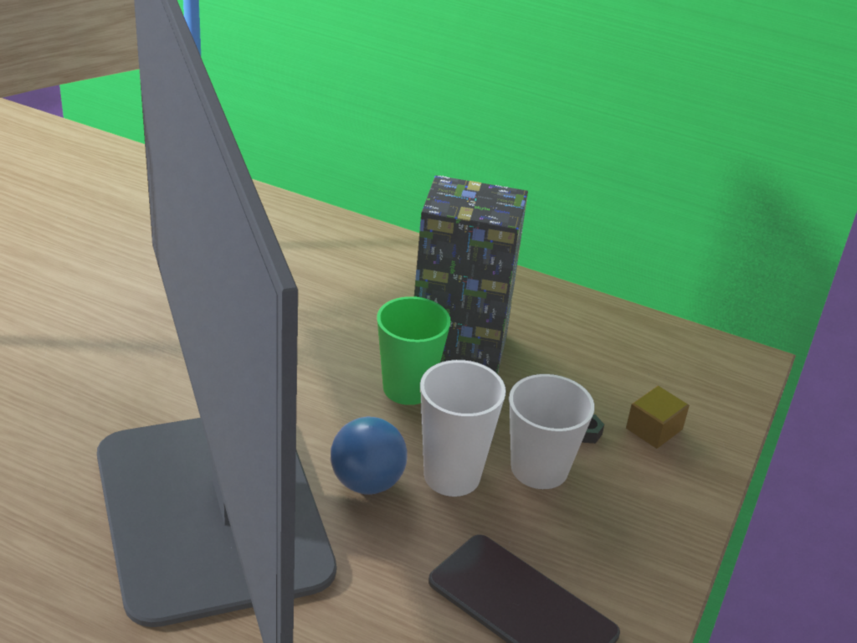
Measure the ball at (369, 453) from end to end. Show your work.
Actual size: about 6.5 cm
Edge pixels: (369, 417), (369, 494)
Size in pixels = 494 - 417 = 77 px
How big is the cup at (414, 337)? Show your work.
Actual size: about 10.2 cm
Edge pixels: (411, 296), (420, 403)
Size in pixels = sqrt((420 - 411)^2 + (403 - 296)^2) = 107 px
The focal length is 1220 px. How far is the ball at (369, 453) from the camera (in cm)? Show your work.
Distance from the camera = focal length * actual size / size in pixels = 1220 * 6.5 / 77 = 103.0 cm
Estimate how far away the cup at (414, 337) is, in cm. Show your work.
Distance from the camera = focal length * actual size / size in pixels = 1220 * 10.2 / 107 = 116.3 cm
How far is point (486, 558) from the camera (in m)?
1.007
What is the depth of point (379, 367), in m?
1.203
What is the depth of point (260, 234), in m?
0.617
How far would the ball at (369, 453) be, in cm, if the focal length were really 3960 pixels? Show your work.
Distance from the camera = focal length * actual size / size in pixels = 3960 * 6.5 / 77 = 334.3 cm
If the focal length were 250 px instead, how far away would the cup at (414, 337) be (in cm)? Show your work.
Distance from the camera = focal length * actual size / size in pixels = 250 * 10.2 / 107 = 23.8 cm
